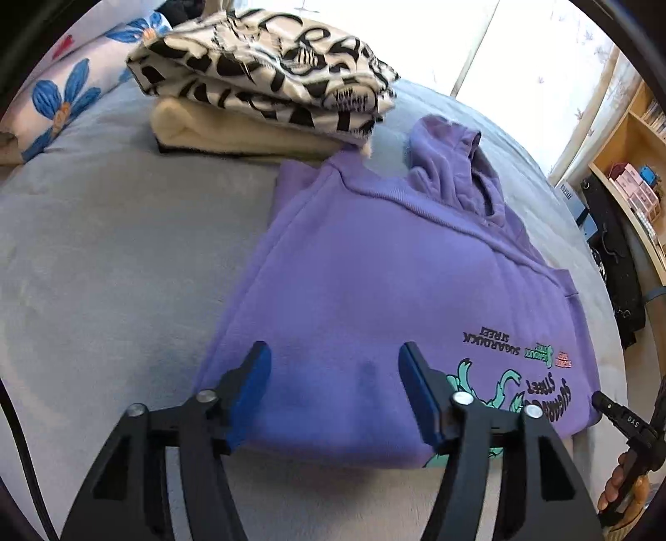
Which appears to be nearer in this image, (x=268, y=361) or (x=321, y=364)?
(x=268, y=361)

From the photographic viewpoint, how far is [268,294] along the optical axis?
0.480 ft

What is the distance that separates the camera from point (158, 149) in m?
0.23

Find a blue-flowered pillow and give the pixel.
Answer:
[58,104]

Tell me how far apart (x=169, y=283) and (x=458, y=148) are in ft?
1.50

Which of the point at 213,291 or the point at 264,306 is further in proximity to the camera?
the point at 213,291

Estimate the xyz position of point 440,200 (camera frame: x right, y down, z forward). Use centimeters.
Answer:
(13.1, -9.7, 27.5)

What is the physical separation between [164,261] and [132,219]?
0.210ft

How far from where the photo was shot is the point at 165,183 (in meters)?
0.20

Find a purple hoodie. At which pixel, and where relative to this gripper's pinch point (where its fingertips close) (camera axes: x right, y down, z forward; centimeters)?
(375, 271), offset (3.2, -4.3, 5.3)

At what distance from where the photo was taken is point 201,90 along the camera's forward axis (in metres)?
0.17

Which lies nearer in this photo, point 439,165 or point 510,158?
point 439,165

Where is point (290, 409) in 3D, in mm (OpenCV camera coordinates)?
(-20, 64, 115)

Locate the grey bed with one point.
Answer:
(104, 250)

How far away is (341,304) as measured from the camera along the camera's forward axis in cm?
16.2

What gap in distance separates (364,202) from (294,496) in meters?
0.23

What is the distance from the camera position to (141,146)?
0.22 m

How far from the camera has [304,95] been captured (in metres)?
0.18

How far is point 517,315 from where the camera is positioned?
196mm

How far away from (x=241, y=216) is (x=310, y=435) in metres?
0.17
